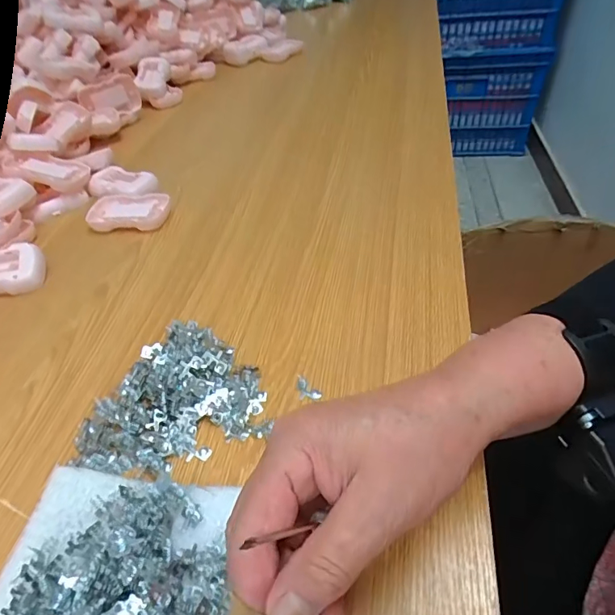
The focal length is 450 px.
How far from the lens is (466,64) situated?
1590 mm

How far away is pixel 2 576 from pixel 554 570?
1.499 feet

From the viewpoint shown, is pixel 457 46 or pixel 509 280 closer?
pixel 509 280

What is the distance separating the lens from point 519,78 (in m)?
1.630

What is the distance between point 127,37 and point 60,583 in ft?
3.076

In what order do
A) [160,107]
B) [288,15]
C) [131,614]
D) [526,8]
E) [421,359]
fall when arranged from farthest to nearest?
[526,8] > [288,15] > [160,107] > [421,359] > [131,614]

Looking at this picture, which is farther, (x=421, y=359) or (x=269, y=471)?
(x=421, y=359)

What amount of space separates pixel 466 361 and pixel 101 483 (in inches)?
9.23

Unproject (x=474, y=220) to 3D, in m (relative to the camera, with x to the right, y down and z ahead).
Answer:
(0.649, -0.336, 1.758)

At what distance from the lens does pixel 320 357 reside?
36.1 centimetres

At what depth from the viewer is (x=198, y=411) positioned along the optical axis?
32.1 centimetres

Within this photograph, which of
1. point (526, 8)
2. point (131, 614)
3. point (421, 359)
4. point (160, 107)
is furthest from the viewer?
point (526, 8)

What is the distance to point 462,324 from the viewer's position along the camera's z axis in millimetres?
377

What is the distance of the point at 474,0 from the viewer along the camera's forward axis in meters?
1.336

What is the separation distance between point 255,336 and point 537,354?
0.223m

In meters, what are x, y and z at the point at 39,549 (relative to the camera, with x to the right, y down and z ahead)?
(-0.155, 0.140, 0.262)

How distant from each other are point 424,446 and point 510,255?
34.95 inches

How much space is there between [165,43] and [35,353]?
758mm

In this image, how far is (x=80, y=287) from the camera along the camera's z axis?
1.487 ft

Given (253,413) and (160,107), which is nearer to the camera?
(253,413)

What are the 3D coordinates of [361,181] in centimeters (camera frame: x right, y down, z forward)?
(8.0, -18.3, 66.3)

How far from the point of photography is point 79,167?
0.571 m

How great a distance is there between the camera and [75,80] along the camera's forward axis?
0.686 meters
